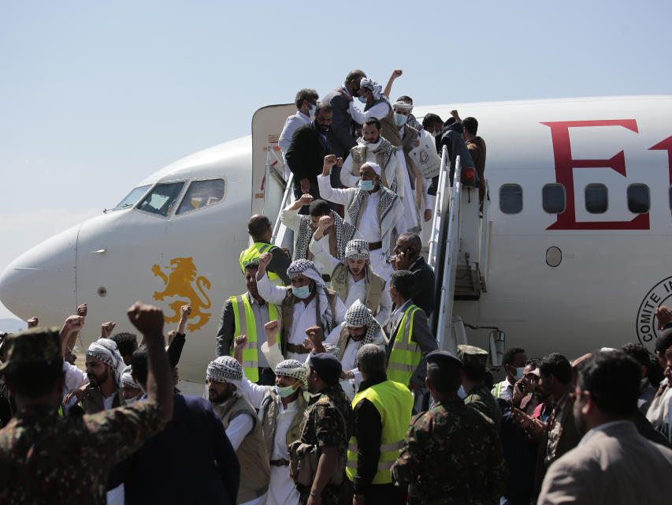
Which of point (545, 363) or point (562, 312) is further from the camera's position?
point (562, 312)

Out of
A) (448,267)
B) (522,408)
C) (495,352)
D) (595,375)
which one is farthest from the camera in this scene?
(495,352)

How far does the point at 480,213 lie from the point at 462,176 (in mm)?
748

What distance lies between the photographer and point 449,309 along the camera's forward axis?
26.0ft

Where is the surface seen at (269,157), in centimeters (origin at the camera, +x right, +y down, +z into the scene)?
(-84, -121, 998)

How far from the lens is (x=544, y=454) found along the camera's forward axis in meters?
5.03

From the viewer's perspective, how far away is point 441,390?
4.21 meters

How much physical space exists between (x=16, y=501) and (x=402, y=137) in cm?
747

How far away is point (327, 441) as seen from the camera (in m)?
4.59

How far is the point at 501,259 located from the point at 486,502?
7.41m

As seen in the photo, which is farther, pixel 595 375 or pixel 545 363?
pixel 545 363

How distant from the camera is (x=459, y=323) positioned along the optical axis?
9.19 m

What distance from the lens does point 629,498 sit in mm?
2790

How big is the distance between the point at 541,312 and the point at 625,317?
1.17 m

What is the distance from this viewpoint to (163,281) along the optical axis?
36.8ft

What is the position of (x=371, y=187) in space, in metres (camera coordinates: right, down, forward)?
(0.35, -0.65, 7.83)

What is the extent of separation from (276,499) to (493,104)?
28.9ft

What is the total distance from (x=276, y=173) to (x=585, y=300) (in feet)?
15.6

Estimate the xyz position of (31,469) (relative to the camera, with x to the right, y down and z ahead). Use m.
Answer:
(-1.04, 0.73, 2.67)

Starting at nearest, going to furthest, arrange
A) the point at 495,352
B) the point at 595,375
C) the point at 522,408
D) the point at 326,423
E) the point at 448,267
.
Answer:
the point at 595,375 < the point at 326,423 < the point at 522,408 < the point at 448,267 < the point at 495,352

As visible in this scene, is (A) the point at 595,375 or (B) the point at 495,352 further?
(B) the point at 495,352

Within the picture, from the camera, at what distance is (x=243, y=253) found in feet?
24.6

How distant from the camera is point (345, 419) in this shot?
186 inches
